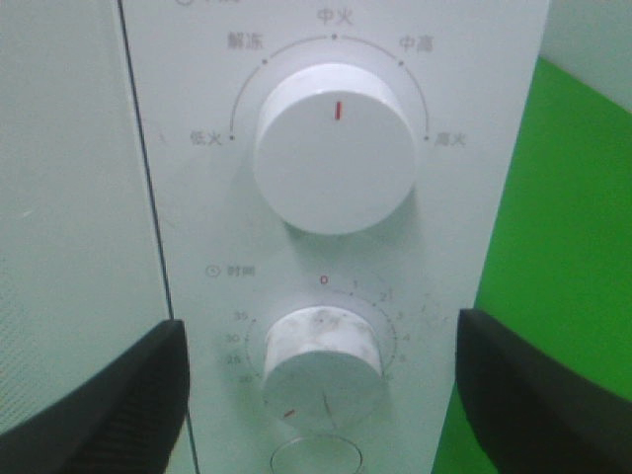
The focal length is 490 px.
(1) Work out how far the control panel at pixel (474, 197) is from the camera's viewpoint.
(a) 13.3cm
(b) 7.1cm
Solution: (a) 13.3cm
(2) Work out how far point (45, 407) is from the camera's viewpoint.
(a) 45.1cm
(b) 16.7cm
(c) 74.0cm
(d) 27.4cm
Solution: (b) 16.7cm
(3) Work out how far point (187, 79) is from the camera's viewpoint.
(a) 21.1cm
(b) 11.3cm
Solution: (b) 11.3cm
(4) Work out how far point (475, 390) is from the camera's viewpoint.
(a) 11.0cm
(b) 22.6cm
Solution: (a) 11.0cm
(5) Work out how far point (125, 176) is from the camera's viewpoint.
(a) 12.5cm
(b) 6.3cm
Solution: (a) 12.5cm
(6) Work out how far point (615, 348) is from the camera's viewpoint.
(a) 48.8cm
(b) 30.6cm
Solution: (b) 30.6cm
